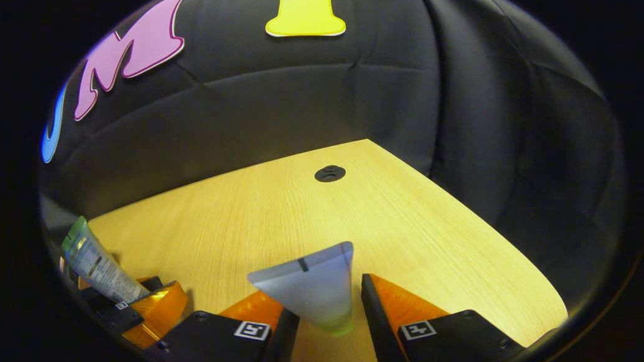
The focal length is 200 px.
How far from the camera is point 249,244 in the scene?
0.222 meters

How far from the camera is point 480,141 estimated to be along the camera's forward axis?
1.367ft

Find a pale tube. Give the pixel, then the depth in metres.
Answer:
[313, 283], 0.062 metres

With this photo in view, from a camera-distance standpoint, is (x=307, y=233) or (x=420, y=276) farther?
(x=307, y=233)

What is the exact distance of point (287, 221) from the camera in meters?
0.253

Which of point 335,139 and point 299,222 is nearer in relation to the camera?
point 299,222

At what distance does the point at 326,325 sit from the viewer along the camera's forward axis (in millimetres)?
93

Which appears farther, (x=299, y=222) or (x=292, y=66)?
(x=292, y=66)

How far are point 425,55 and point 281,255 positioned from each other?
608 millimetres

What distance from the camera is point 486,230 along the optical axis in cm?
16.7

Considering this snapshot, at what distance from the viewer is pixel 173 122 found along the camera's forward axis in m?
0.312

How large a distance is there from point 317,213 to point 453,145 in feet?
1.630

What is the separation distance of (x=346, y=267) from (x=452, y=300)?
5.19 inches

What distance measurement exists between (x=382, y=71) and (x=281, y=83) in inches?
9.22

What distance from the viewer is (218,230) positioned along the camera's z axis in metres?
0.255

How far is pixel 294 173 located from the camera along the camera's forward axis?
0.381 meters

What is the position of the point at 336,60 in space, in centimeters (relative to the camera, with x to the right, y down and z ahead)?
(2.7, -29.0, 34.9)

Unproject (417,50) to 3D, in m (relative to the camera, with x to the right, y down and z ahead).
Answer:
(0.244, -0.396, 0.368)
